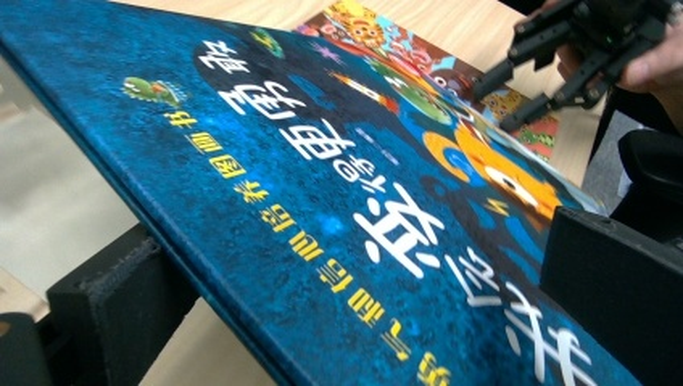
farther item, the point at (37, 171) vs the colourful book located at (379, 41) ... colourful book located at (379, 41)
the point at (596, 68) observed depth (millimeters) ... 264
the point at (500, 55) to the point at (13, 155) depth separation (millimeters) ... 206
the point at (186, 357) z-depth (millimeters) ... 196
